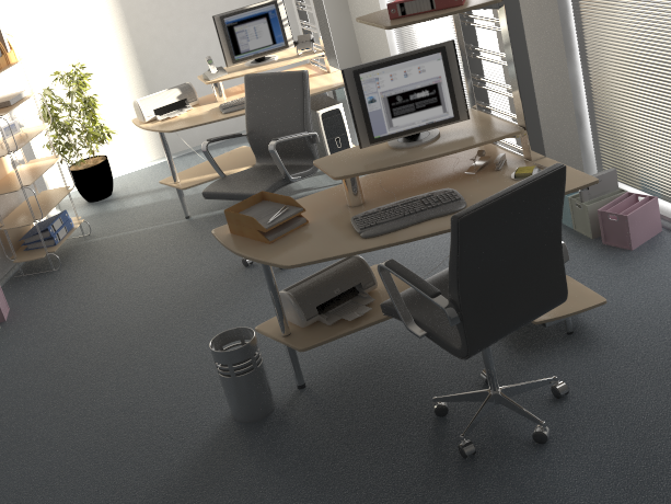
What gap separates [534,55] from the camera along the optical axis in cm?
577

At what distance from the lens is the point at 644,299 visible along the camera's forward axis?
14.7 ft

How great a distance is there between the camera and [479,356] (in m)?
4.37

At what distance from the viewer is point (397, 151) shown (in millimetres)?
4390

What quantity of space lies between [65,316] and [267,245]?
7.32 ft

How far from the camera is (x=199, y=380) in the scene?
4.77 metres

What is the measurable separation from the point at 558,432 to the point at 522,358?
0.56 m

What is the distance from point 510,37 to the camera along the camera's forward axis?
162 inches

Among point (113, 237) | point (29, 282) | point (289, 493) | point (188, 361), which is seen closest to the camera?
point (289, 493)

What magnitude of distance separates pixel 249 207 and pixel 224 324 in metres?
1.03

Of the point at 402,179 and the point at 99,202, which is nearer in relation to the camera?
the point at 402,179

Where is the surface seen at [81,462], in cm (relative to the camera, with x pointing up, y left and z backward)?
(-94, 113, -434)

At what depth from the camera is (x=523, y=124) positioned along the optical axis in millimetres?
4276

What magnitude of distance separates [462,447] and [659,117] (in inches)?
86.7

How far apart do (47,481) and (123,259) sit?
8.10ft

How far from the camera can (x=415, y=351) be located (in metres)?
4.54

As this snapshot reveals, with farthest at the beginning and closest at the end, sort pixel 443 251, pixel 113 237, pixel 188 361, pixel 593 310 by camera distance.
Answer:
1. pixel 113 237
2. pixel 443 251
3. pixel 188 361
4. pixel 593 310

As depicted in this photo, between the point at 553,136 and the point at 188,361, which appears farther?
the point at 553,136

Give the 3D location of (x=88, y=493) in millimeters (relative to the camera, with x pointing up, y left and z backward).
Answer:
(-1015, 1042, -4109)

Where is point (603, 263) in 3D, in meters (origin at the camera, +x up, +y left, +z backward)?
(-0.06, -1.33, -4.88)

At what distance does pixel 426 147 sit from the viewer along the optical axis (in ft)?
14.3

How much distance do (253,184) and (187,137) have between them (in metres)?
3.16

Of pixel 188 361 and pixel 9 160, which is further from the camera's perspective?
pixel 9 160
